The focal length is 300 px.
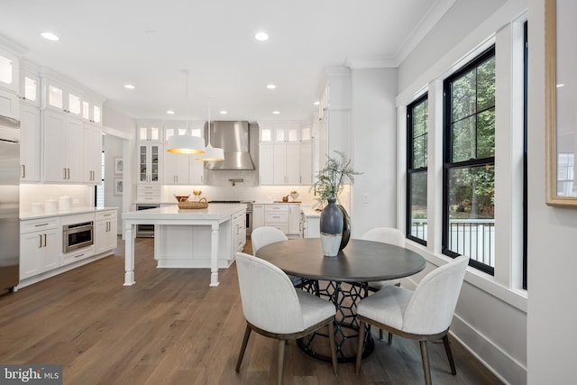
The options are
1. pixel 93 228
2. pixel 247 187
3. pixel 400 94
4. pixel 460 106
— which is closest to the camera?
pixel 460 106

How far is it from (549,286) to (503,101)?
1.37 m

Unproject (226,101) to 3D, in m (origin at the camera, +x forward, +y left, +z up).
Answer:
(5.62, 1.18, 1.73)

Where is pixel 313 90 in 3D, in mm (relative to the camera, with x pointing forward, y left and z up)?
(4996, -420, 1724)

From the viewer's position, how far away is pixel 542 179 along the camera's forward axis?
983mm

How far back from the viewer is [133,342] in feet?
7.50

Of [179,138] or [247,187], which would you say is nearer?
[179,138]

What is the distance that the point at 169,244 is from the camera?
4.41m

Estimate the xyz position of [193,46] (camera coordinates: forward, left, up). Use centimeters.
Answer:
(342, 110, 169)

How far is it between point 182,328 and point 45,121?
3.62 metres

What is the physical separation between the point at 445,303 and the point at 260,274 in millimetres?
1054

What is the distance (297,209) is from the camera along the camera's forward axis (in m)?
6.99

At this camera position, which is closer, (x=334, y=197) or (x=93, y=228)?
(x=334, y=197)

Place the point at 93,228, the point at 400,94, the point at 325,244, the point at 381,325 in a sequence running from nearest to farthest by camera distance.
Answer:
the point at 381,325 → the point at 325,244 → the point at 400,94 → the point at 93,228

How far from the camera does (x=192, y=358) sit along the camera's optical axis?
81.7 inches

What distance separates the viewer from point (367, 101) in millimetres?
3773

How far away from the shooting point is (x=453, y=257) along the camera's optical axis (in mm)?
2633

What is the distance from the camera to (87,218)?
4562mm

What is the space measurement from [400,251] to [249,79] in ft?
11.2

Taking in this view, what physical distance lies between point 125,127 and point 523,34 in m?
7.07

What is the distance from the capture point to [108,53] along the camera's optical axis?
364 centimetres

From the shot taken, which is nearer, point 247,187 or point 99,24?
point 99,24

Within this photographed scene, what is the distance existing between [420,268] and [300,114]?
17.6ft
